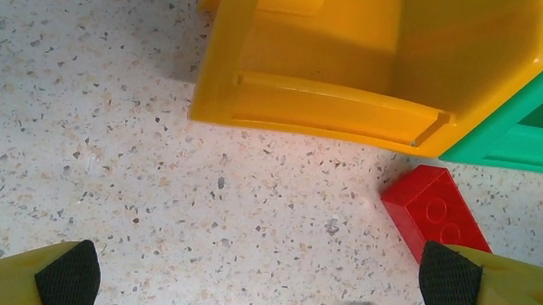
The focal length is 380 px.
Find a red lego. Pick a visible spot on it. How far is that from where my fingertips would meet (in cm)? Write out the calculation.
Where the fingertips would meet: pixel (259, 263), depth ≈ 9.3 cm
Red lego: pixel (427, 207), depth ≈ 18.8 cm
Ahead = object depth − fingertip depth = 18.8 − 9.3 = 9.5 cm
Right of the fingertips ≈ 8.5 cm
Down from the fingertips ≈ 0.8 cm
Total distance = √(ahead² + right² + down²) = √(9.5² + 8.5² + 0.8²) = 12.8 cm
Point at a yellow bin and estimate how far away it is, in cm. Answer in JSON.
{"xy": [384, 16], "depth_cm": 20.4}
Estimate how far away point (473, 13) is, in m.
0.165
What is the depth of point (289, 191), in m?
0.190
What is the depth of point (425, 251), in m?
0.091
